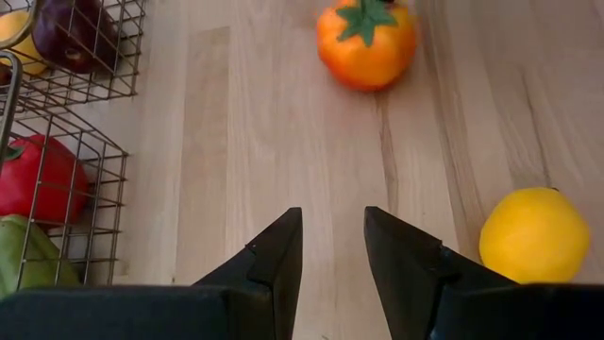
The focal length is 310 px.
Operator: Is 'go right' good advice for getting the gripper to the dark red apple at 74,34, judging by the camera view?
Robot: No
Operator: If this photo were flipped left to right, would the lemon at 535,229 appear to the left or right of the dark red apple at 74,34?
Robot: Left
